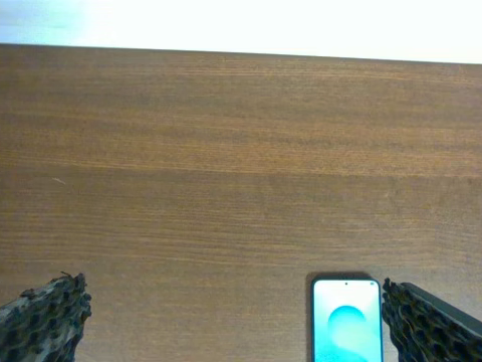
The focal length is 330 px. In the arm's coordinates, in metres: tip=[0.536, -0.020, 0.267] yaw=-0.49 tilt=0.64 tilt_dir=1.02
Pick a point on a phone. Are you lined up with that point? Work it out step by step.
Phone: at (345, 297)
Going straight down, the gripper lands at: (229, 255)
Gap right in the image ≈ 0.127 m
Gap up in the image ≈ -0.045 m
Image right, in the arm's axes = (cos(yaw), sin(yaw)) = (cos(-0.49), sin(-0.49)) = (0.882, -0.471)
Image up, in the arm's axes = (-sin(yaw), cos(yaw)) = (0.471, 0.882)
Move = gap right · image right + gap up · image up = 0.127 · (0.882, -0.471) + (-0.045) · (0.471, 0.882) = (0.091, -0.100) m
New position = tip + move = (0.536, -0.020) + (0.091, -0.100) = (0.627, -0.120) m
Length of the move = √(0.091² + (-0.100)²) = 0.135 m
Lined up (within 0.02 m)? 0.135 ≥ 0.02, so no
